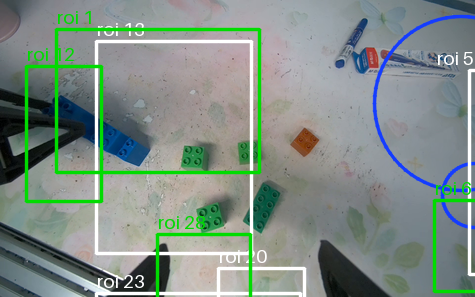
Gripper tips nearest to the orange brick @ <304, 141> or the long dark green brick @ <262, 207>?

the long dark green brick

